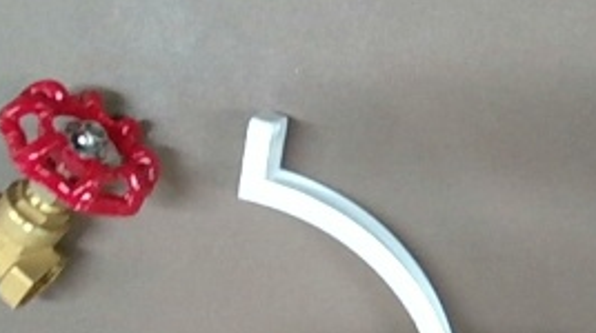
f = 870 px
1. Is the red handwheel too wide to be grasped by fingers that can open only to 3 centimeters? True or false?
true
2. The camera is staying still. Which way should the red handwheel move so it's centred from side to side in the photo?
right
